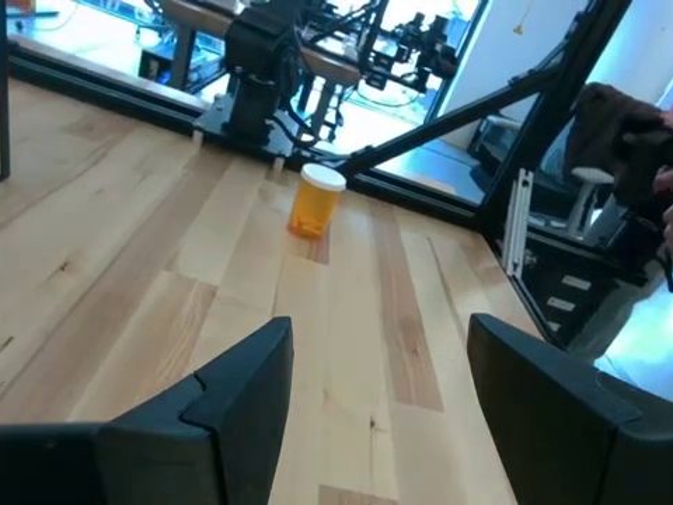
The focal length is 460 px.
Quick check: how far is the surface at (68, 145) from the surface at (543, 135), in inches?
21.9

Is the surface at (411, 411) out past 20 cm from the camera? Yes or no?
Yes.

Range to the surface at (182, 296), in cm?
32.5

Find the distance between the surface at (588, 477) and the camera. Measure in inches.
2.4

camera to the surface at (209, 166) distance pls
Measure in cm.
53.0

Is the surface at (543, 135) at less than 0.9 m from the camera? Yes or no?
Yes.

